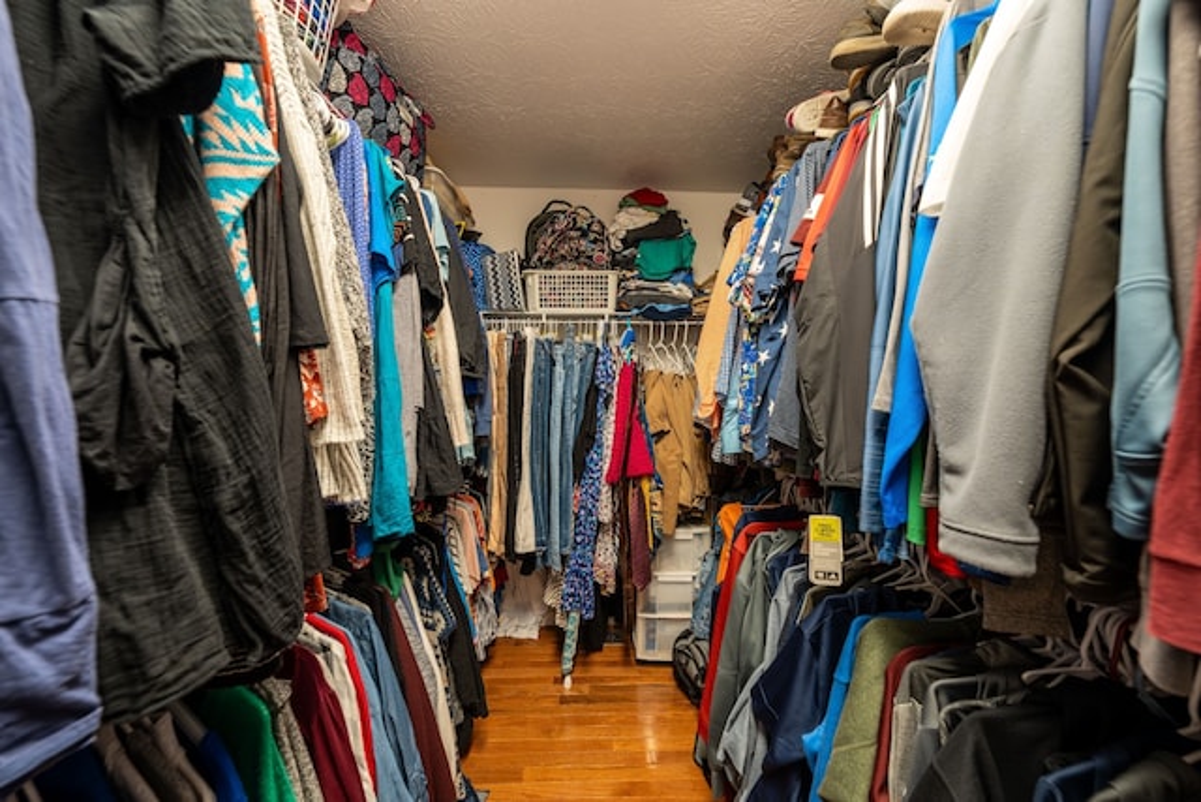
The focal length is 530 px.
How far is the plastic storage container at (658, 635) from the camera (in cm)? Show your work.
Edge pixels: (634, 627), (688, 627)
Physical size ≈ 23.5 cm
Apparent size = 688 - 634 = 54 px
Distance from the camera = focal length · physical size / apparent size = 530 · 23.5 / 54 = 230.6 cm
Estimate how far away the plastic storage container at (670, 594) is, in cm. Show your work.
Edge pixels: (638, 594), (695, 594)
Physical size ≈ 24.3 cm
Apparent size = 695 - 638 = 57 px
Distance from the camera = focal length · physical size / apparent size = 530 · 24.3 / 57 = 225.9 cm
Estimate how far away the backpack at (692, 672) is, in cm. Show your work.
Edge pixels: (693, 631), (684, 695)
Physical size ≈ 25.1 cm
Apparent size = √((693 - 684)² + (695 - 631)²) = 65 px
Distance from the camera = focal length · physical size / apparent size = 530 · 25.1 / 65 = 204.7 cm
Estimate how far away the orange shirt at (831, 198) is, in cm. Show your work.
Edge pixels: (863, 117), (794, 281)
Physical size ≈ 34.7 cm
Apparent size = √((863 - 794)² + (281 - 117)²) = 178 px
Distance from the camera = focal length · physical size / apparent size = 530 · 34.7 / 178 = 103.3 cm
